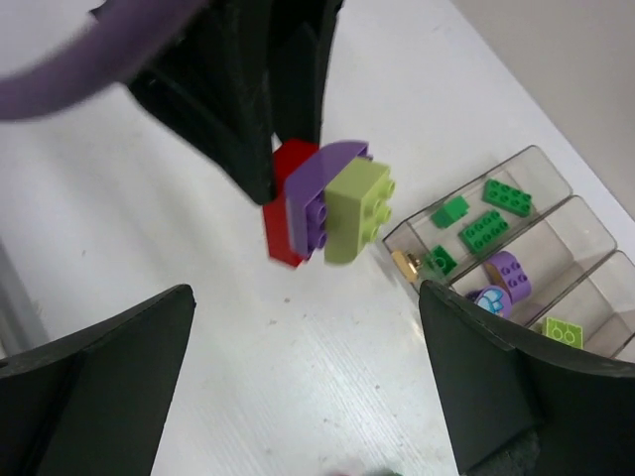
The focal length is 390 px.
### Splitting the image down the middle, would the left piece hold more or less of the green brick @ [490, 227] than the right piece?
less

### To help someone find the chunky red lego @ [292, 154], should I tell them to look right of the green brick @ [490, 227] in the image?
no

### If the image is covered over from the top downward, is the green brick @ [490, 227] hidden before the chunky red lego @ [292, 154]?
no

